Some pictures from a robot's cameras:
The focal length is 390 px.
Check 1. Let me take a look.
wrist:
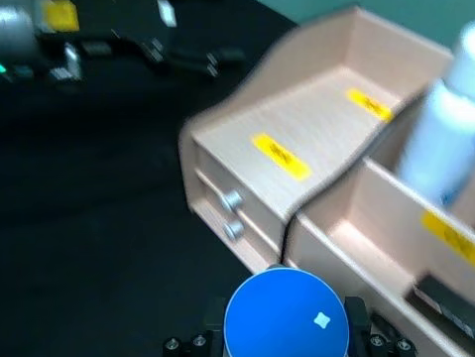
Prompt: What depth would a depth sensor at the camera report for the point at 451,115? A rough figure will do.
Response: About 19 cm

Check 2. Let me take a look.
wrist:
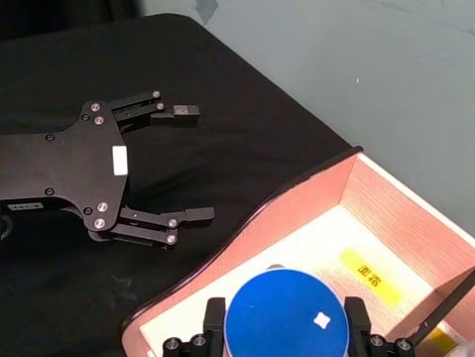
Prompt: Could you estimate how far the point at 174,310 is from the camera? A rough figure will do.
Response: About 24 cm

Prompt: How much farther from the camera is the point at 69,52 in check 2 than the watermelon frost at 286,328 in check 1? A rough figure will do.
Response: 46 cm

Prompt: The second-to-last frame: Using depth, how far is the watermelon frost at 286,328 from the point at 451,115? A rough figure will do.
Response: About 14 cm

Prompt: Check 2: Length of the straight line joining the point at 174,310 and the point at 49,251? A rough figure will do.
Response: About 18 cm

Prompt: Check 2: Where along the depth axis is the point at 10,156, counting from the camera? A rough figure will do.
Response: About 24 cm

